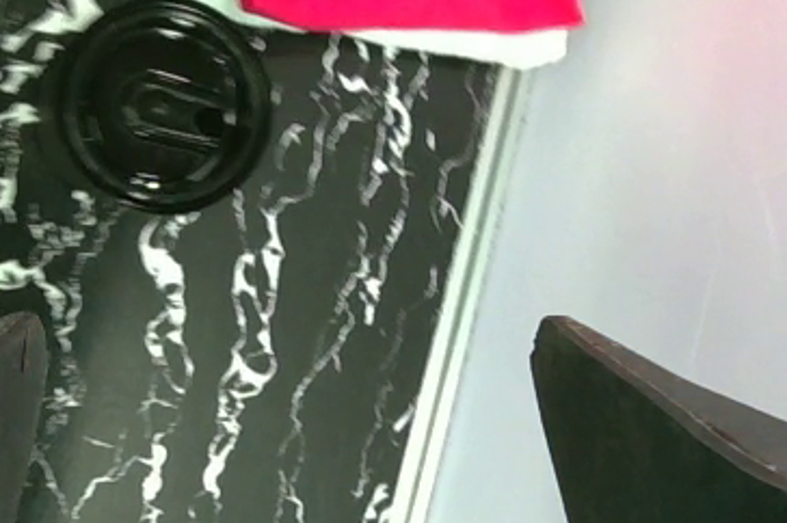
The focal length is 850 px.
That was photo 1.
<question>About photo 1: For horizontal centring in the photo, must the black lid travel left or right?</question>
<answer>Right.</answer>
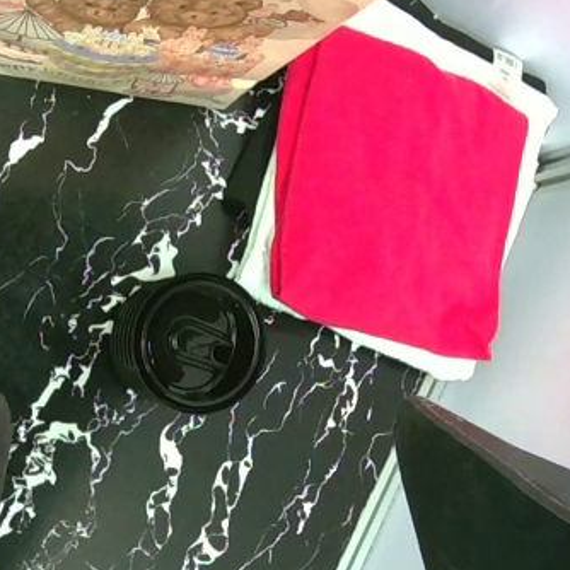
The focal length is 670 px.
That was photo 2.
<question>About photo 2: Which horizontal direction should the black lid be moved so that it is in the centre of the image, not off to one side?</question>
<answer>Right.</answer>
